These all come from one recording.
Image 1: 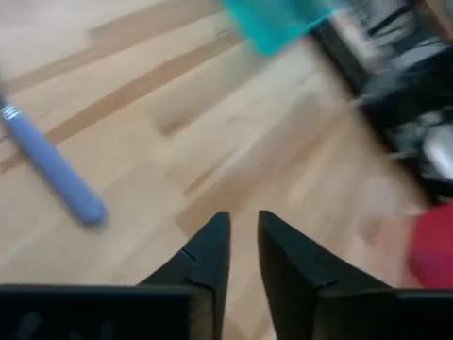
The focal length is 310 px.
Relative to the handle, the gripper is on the right.
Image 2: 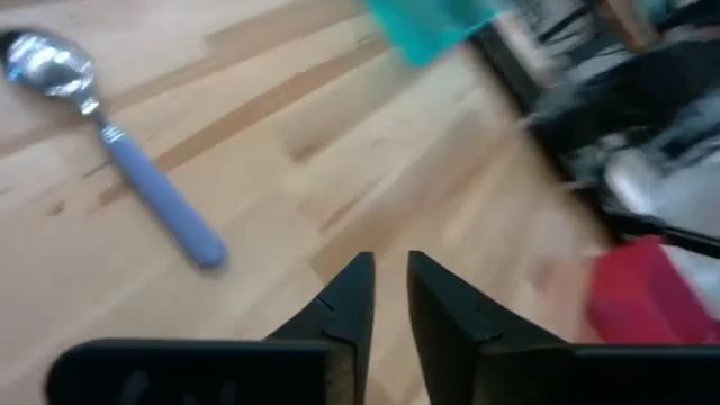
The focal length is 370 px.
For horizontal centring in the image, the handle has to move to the right.
